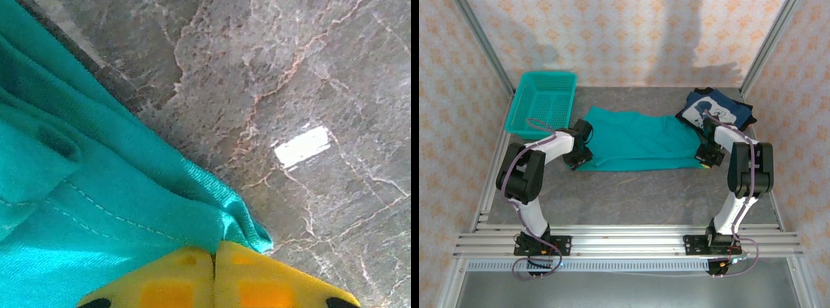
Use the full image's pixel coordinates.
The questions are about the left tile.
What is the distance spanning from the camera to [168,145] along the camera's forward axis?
8.3 cm

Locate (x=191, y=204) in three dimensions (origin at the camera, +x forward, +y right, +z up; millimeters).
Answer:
(84, -3, -12)

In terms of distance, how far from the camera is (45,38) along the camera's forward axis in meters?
0.071

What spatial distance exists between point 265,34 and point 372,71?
0.028 meters

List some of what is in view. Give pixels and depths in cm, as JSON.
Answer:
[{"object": "teal cloth", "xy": [15, 211], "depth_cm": 7.7}]

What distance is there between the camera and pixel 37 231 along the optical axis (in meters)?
0.084

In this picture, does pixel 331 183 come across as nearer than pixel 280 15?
No

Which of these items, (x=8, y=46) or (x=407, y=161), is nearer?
(x=8, y=46)

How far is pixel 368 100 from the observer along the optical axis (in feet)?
0.272

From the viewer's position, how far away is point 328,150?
3.48 inches

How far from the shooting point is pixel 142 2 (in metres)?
0.070

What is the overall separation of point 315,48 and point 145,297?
0.064 m

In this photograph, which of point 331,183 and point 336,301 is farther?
point 331,183

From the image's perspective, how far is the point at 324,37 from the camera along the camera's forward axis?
75 mm

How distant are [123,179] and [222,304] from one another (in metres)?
0.034

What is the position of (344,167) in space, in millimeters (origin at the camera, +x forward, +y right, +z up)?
(91, 36, -4)

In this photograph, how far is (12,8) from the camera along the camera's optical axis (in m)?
0.068

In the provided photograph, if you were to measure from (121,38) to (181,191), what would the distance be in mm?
37
